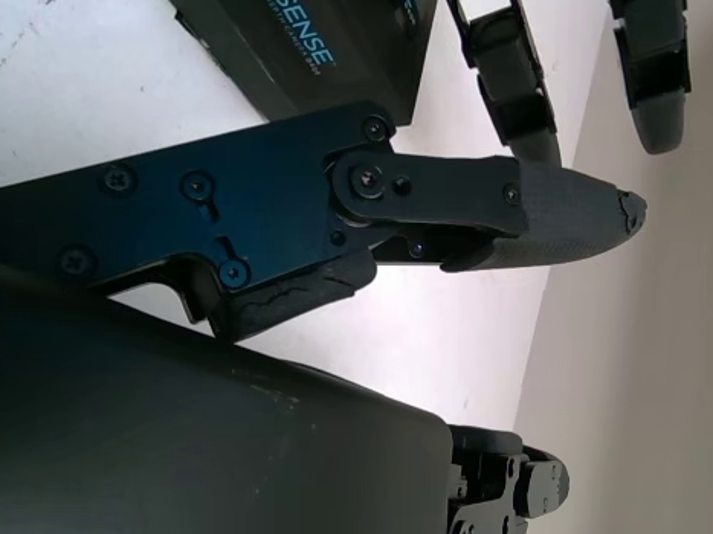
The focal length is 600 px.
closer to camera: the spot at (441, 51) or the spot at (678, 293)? The spot at (441, 51)
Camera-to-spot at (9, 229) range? About 7.1 centimetres
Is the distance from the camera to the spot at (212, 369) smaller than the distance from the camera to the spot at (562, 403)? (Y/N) Y
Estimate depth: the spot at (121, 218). About 7.7 centimetres
